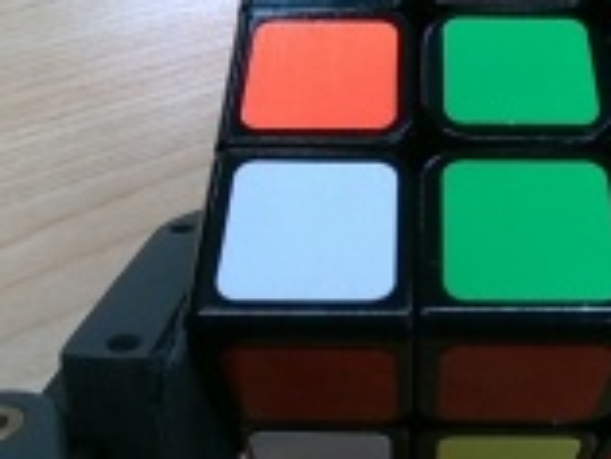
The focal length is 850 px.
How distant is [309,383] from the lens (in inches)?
2.79

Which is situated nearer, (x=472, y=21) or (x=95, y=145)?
(x=472, y=21)

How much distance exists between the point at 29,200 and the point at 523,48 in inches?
3.81

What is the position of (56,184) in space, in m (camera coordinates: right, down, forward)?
(-0.041, -0.007, 0.149)

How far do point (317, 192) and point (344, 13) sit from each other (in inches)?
0.79

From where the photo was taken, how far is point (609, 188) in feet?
0.219

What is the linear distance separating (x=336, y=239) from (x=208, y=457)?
2.5 cm

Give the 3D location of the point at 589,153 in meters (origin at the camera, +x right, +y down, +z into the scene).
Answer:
(0.024, -0.006, 0.069)

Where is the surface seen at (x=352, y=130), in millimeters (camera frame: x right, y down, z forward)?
(4, -8, 73)

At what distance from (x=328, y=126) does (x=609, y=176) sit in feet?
0.079

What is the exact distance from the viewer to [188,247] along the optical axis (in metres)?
0.089

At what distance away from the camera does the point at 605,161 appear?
2.69 inches

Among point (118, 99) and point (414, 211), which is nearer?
point (414, 211)

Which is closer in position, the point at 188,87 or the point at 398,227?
the point at 398,227

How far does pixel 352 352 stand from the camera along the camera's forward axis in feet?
0.217

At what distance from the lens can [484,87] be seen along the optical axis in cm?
7.4

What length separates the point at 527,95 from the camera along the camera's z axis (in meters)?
0.073

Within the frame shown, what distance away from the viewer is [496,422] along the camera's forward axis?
0.243 ft

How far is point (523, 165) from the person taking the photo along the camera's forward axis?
6.9 cm

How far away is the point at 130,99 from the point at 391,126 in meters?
0.096

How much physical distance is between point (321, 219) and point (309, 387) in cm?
1.4
